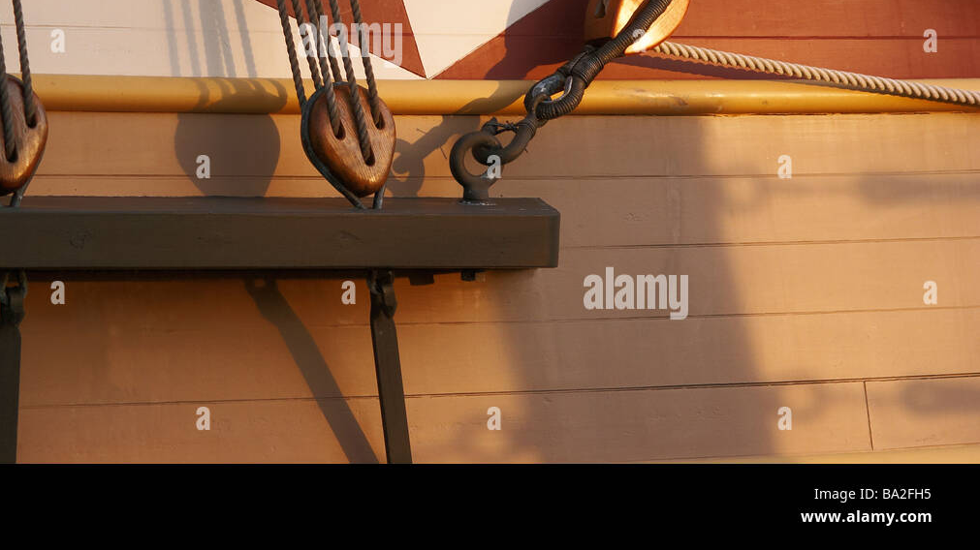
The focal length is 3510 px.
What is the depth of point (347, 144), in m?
6.38
